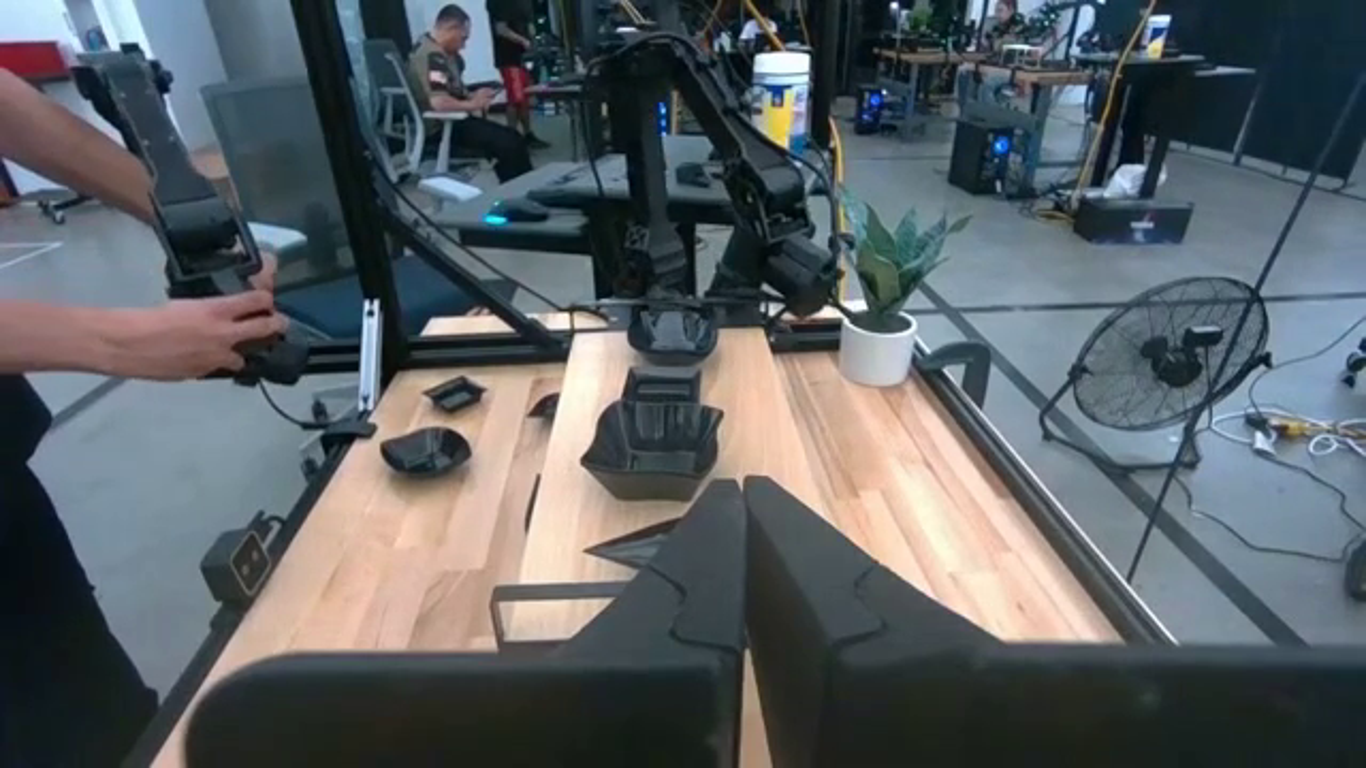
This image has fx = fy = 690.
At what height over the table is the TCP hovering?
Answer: ~39.2cm
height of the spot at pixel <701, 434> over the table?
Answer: ~19.0cm
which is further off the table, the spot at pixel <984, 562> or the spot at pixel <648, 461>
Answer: The spot at pixel <648, 461>
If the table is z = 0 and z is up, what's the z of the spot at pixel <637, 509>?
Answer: ~15.6cm
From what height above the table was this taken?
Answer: ~46.5cm
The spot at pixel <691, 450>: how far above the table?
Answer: ~18.7cm
